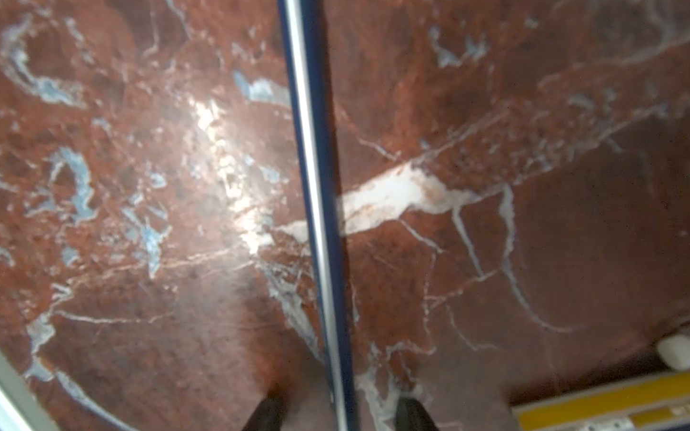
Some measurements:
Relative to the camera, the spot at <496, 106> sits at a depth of 0.07 meters.
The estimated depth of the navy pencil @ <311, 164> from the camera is 0.07 meters.
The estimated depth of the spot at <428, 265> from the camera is 0.08 meters.
